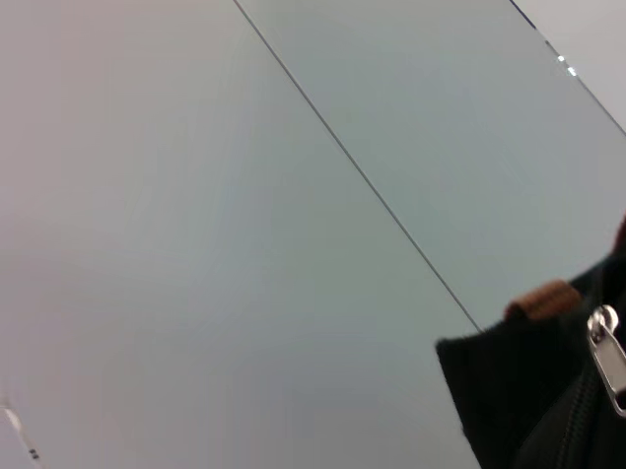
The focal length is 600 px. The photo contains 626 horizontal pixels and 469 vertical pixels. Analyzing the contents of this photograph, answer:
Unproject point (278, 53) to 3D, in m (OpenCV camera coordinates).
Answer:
(-0.038, -0.200, 0.666)

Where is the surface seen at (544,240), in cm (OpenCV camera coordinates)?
(25.7, 0.7, 67.3)

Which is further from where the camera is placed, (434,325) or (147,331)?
(434,325)

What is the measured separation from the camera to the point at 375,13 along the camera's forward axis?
2.453 ft

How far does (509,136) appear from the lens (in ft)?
2.39

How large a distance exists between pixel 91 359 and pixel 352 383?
217 mm

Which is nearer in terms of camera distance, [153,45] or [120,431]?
[120,431]

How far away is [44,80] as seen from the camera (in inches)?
21.83

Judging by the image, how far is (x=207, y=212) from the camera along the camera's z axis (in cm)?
55.2

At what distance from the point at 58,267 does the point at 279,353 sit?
194 millimetres

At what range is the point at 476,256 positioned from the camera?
0.63 meters

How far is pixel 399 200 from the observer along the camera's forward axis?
0.63 meters

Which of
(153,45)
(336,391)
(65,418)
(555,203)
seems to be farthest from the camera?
(555,203)

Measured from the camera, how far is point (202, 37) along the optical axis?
639 mm

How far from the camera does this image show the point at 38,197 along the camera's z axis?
1.661 ft

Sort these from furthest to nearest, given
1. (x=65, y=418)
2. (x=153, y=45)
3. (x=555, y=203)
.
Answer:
(x=555, y=203)
(x=153, y=45)
(x=65, y=418)

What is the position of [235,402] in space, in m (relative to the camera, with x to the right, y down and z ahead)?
(-0.063, 0.136, 0.487)

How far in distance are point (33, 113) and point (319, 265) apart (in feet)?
0.95

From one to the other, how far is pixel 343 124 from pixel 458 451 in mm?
346

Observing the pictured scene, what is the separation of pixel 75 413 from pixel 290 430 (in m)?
0.17

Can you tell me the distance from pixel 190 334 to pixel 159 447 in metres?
0.09

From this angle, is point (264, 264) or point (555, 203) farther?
point (555, 203)

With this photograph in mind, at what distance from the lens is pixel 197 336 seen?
0.50 metres
